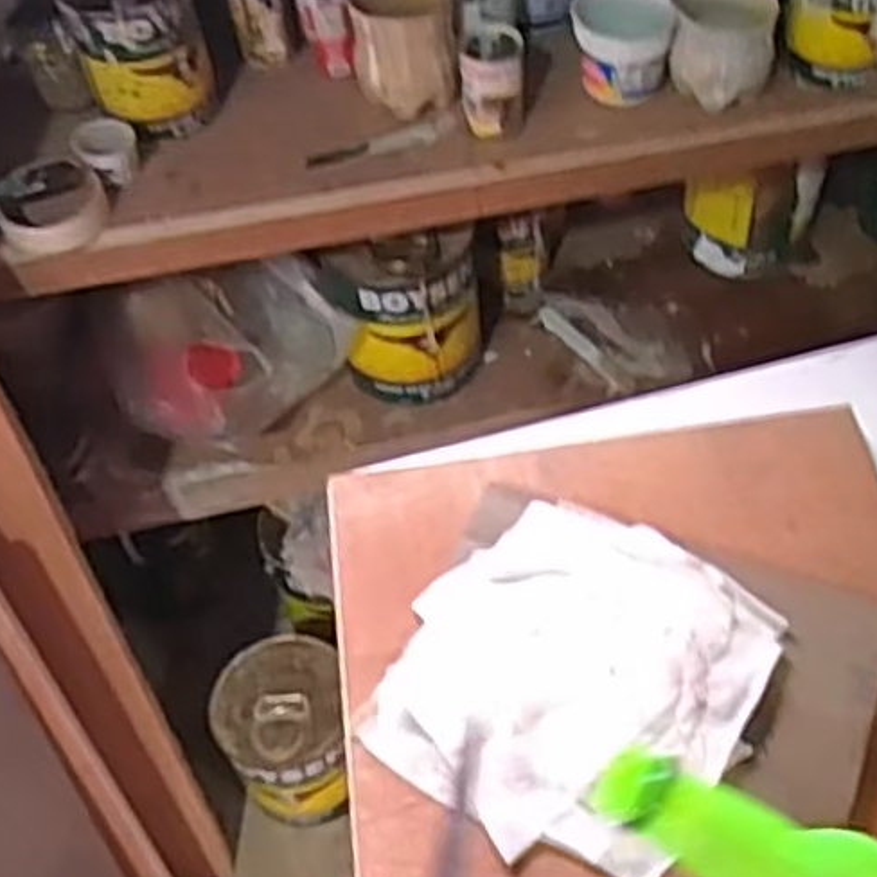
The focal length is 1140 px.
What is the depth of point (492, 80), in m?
0.998
